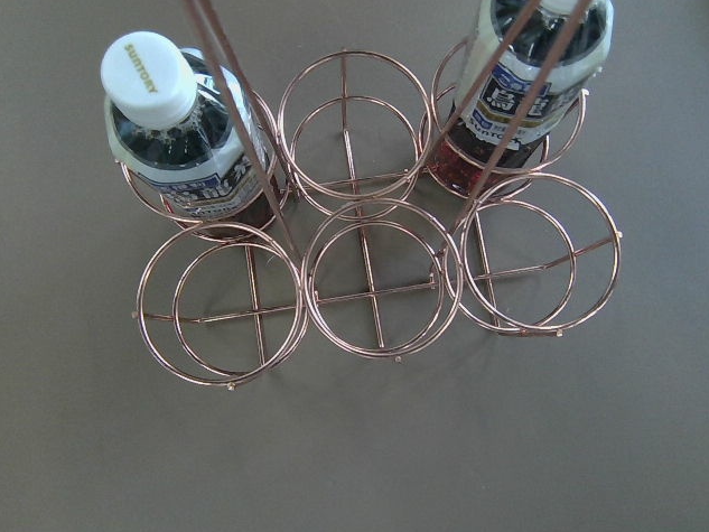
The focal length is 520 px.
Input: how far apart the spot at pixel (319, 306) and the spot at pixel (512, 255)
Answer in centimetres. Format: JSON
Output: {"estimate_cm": 15.2}
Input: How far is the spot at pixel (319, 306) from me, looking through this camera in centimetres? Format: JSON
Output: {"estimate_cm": 39.2}
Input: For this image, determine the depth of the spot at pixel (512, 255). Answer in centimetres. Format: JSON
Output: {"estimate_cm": 40.0}
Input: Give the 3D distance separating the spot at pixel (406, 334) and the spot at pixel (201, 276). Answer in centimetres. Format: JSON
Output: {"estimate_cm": 16.1}
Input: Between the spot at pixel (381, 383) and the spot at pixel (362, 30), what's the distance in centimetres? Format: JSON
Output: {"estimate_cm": 28.0}
